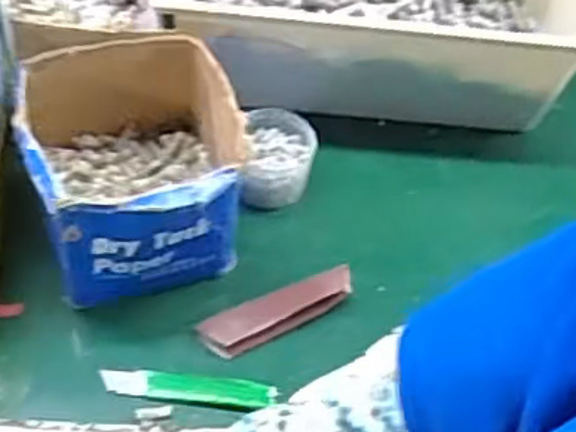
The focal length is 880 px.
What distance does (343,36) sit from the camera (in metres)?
0.665

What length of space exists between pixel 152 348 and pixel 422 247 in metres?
0.233

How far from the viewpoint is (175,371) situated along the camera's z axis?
1.941 ft

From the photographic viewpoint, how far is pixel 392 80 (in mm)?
728

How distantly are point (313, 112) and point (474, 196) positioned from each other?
15.3 cm

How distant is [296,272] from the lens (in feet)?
2.197

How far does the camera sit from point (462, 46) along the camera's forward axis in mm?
668

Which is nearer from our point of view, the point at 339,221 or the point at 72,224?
the point at 72,224

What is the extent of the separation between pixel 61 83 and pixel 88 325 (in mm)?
172

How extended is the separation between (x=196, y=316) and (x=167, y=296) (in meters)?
0.027

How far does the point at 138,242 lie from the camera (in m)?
0.569

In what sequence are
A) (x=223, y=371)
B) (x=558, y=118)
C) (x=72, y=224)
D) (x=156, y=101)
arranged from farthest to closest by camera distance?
1. (x=558, y=118)
2. (x=156, y=101)
3. (x=223, y=371)
4. (x=72, y=224)

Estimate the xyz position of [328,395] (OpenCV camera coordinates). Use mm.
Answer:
(19, 83, 402)

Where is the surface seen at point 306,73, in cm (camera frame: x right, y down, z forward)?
(1.5, -11.6, 71.6)

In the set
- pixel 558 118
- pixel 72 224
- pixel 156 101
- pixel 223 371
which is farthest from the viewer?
pixel 558 118

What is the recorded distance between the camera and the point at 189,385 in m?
0.586

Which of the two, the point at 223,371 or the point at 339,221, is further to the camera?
the point at 339,221

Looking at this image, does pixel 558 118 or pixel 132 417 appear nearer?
pixel 132 417

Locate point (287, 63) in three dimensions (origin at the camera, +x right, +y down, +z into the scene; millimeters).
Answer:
(-1, -122, 706)

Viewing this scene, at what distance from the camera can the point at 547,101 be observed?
0.755 meters

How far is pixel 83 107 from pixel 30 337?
0.567ft

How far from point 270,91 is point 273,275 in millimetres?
164

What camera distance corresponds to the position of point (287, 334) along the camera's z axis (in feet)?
2.008
